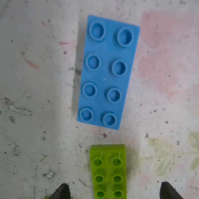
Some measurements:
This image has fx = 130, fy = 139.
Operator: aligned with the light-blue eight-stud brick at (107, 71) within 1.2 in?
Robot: no
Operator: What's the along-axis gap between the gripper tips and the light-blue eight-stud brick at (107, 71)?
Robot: 2.5 cm
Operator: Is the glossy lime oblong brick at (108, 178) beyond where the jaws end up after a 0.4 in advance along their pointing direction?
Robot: yes
